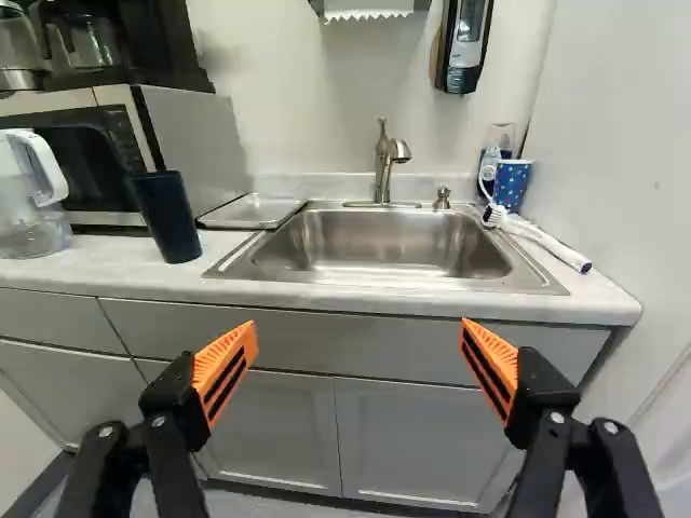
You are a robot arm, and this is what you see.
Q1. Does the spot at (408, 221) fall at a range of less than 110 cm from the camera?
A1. Yep

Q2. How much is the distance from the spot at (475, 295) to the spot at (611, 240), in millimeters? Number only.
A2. 271

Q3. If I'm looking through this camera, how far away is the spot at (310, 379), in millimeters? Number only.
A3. 529

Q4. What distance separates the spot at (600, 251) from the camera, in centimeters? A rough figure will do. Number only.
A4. 46

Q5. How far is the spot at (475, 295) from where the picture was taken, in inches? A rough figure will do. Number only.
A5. 16

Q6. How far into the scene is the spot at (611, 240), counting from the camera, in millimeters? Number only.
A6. 439

